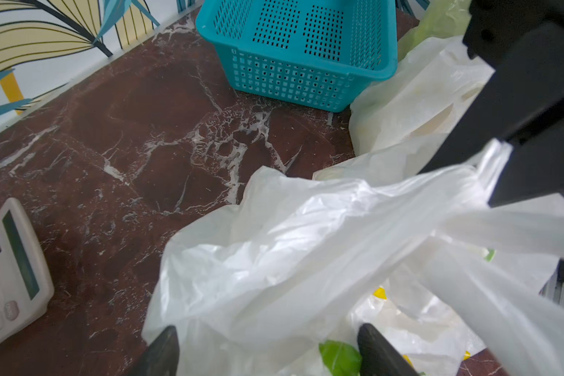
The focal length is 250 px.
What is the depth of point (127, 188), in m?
0.329
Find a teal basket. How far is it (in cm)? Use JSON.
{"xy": [301, 35], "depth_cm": 48.0}
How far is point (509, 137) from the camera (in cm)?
7.9
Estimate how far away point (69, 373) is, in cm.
24.7
